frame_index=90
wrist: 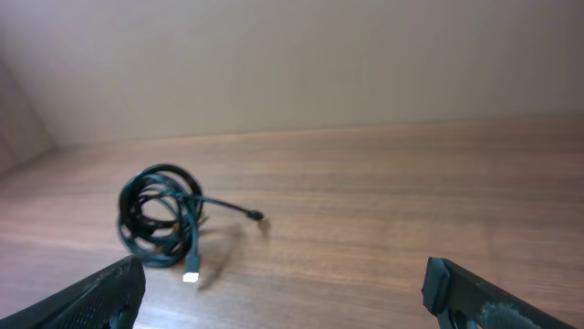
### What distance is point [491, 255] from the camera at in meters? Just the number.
0.284

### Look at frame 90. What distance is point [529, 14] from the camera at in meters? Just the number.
0.442

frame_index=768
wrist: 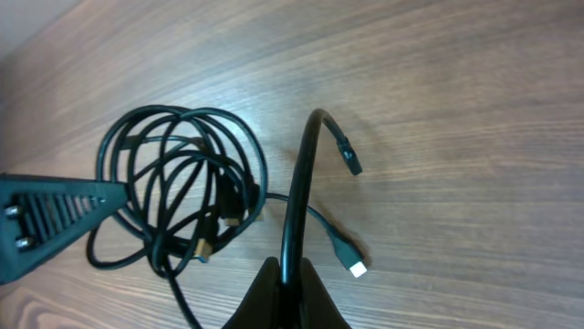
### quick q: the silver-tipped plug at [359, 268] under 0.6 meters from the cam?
yes

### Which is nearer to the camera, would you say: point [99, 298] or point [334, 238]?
point [334, 238]

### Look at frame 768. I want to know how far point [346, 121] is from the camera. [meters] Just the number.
0.293

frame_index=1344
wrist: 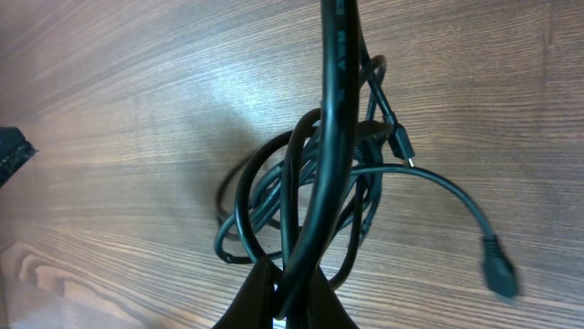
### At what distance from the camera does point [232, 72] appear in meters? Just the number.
0.353

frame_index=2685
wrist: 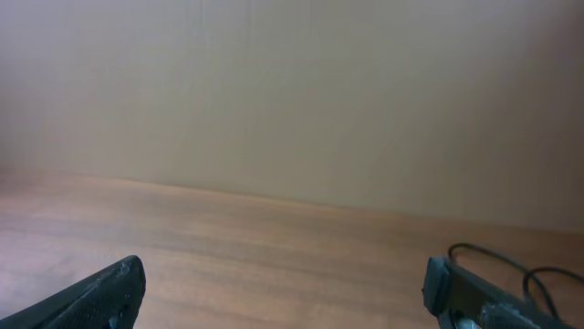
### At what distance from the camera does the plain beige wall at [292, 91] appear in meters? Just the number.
0.596

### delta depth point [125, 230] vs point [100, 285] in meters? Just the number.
0.456

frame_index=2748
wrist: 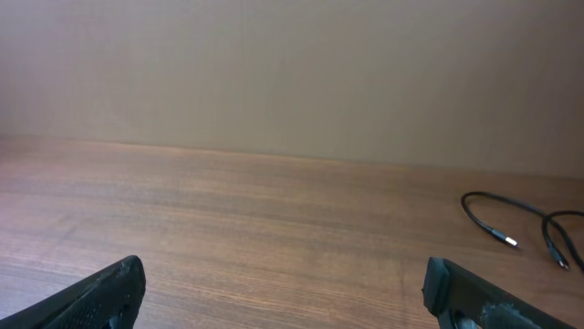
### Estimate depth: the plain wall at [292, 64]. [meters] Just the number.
0.570

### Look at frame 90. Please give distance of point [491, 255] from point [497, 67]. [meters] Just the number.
0.356

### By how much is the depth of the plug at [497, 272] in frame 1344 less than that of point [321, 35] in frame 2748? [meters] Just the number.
0.303

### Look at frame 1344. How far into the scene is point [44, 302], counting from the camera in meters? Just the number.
0.652

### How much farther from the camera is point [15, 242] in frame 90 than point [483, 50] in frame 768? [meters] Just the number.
0.234

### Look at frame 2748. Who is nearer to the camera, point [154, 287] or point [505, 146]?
point [154, 287]

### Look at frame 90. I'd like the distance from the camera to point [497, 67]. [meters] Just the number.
0.487

